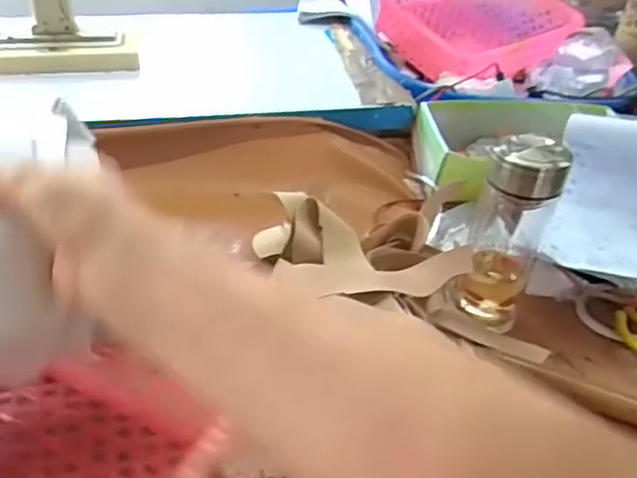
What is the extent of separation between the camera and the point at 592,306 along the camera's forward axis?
702 millimetres

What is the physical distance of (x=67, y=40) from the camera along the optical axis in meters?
1.029

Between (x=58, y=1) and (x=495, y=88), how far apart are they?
0.759 meters

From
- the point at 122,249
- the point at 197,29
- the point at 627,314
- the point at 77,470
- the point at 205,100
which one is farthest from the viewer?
the point at 197,29

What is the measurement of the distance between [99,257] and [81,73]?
80.8 centimetres

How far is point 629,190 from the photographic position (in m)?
0.724

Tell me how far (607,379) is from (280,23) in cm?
88.7

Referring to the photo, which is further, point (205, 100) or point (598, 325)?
point (205, 100)

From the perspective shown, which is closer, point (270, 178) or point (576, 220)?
point (576, 220)

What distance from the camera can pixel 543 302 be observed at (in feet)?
2.320

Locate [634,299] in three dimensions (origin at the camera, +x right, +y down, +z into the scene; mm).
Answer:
(334, 65, 692)

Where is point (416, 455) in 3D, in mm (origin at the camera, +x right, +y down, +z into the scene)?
(35, 78, 222)

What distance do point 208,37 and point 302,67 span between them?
0.205 metres

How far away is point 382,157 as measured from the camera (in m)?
0.941

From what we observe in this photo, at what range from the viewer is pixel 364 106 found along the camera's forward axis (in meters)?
0.945

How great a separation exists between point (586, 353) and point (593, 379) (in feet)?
0.089

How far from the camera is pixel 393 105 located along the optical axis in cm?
94.6

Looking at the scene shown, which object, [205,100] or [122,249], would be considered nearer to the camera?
[122,249]

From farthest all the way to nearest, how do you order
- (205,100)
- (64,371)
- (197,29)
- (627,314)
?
1. (197,29)
2. (205,100)
3. (627,314)
4. (64,371)

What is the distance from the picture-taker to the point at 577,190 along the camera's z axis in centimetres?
74.8

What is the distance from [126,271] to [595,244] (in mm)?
557

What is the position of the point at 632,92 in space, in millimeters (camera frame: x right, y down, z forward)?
(535, -249, 1137)

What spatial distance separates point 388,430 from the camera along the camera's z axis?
0.738 feet
